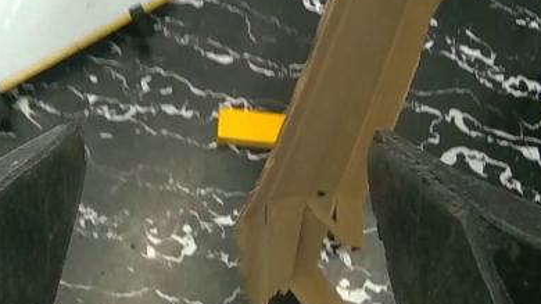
Operator: In normalised coordinates running from -1 at the left edge to +1 at the right edge, is the cardboard seen at (353, 86)'s horizontal coordinate positive or negative?
Robot: Positive
Operator: If the robot kept only the left half of the image, would the part of the cardboard seen at (353, 86) still be visible?
Robot: No
